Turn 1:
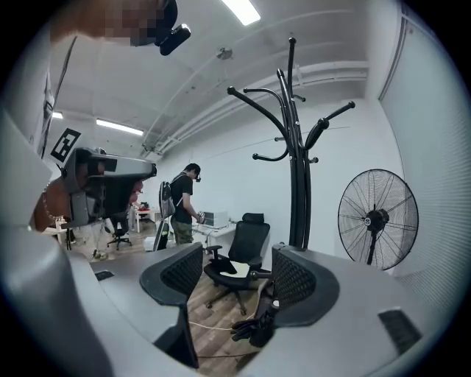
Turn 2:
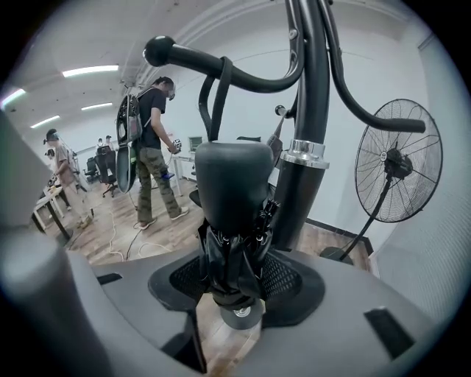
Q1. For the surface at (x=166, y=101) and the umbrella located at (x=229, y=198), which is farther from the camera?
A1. the surface at (x=166, y=101)

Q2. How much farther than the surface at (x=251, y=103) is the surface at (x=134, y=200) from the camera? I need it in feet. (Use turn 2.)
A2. 1.7 feet

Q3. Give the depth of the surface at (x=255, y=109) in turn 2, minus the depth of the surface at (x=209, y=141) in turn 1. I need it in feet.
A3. -4.2 feet

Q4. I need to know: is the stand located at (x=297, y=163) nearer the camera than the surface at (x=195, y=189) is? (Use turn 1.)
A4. yes

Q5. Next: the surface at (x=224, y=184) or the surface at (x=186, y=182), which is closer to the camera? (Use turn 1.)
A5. the surface at (x=186, y=182)

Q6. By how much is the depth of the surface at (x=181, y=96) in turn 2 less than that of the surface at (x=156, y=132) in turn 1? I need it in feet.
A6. 4.3 feet

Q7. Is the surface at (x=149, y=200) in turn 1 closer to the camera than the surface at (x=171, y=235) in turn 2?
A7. no

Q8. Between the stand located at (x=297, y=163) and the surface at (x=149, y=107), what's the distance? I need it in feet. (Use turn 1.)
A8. 12.1 feet

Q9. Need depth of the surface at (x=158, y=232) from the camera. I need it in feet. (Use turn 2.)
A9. 3.7 feet

